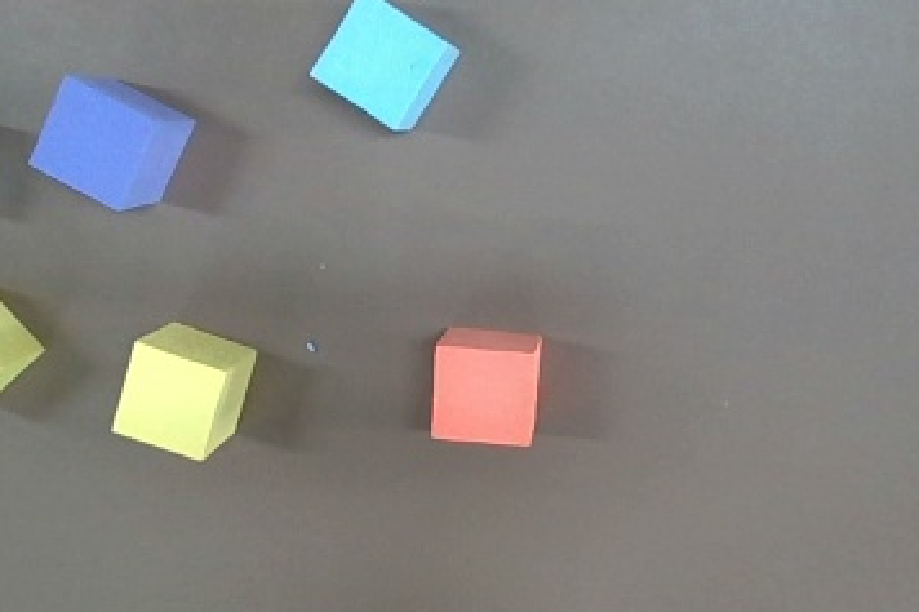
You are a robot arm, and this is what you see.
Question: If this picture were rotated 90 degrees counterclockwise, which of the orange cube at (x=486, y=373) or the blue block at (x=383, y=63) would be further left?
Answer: the blue block

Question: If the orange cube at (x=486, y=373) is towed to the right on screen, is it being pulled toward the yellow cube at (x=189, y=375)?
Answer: no

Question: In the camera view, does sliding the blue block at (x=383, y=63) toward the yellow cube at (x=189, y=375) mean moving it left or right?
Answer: left

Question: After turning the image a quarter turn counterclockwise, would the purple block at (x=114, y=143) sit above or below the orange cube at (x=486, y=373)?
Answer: below

